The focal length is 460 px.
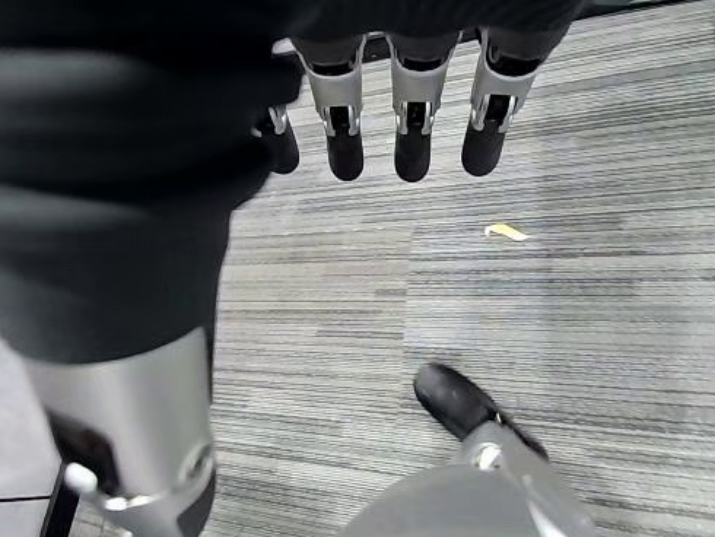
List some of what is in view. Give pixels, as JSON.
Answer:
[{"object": "yellow scrap", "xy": [511, 229]}]

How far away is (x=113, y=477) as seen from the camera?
0.239 ft

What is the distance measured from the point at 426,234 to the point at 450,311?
138 mm

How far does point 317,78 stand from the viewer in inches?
5.49

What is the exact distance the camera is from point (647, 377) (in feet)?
1.878

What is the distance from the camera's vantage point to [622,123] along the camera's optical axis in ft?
2.281

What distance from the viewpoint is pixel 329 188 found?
2.805 feet

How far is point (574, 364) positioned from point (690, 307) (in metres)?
0.163

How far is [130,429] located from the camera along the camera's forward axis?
0.228ft

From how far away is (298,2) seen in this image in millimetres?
61

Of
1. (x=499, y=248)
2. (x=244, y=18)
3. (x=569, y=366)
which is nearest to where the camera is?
(x=244, y=18)

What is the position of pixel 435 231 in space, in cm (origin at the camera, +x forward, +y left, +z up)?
(74.6, -12.8, 6.2)

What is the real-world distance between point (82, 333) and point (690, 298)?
705mm

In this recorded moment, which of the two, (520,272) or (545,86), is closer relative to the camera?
(520,272)

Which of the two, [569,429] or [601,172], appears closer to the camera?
[569,429]

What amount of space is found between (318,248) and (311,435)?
1.026 ft

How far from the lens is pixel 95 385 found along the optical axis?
0.207 ft

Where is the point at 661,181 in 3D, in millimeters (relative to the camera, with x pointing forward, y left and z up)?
(646, -434, 124)
